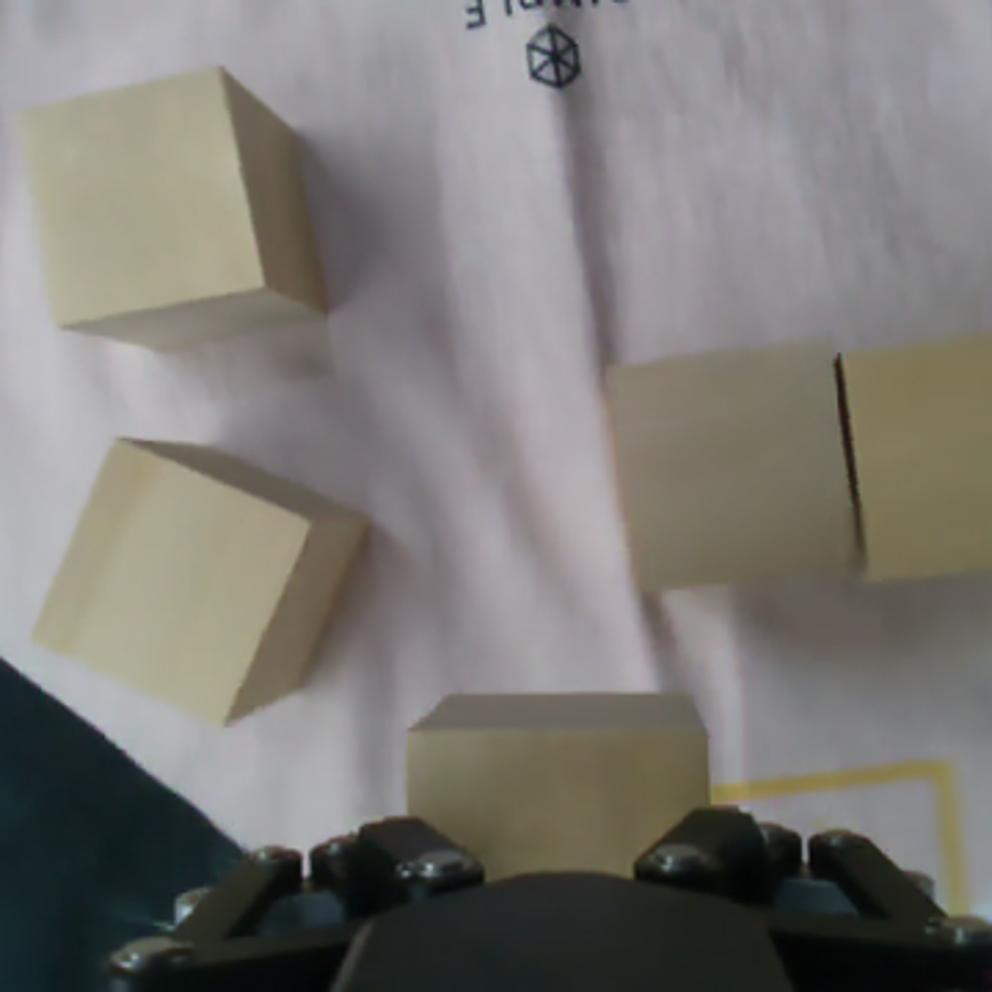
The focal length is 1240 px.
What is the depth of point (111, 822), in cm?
39.6
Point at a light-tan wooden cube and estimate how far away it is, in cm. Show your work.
Location: (723, 417)
Opposite edges: (717, 352), (746, 579)
Apparent span = sqrt((746 - 717)**2 + (579 - 352)**2) = 229 px
Physical span ~ 5.9 cm
Distance = focal length * physical span / apparent span = 1240 * 5.9 / 229 = 31.9 cm
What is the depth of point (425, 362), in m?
0.386
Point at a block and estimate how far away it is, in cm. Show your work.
Location: (216, 552)
Opposite edges: (79, 527), (321, 633)
Apparent span = sqrt((321 - 79)**2 + (633 - 527)**2) = 264 px
Physical span ~ 7.6 cm
Distance = focal length * physical span / apparent span = 1240 * 7.6 / 264 = 35.7 cm
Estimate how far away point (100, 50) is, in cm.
39.1
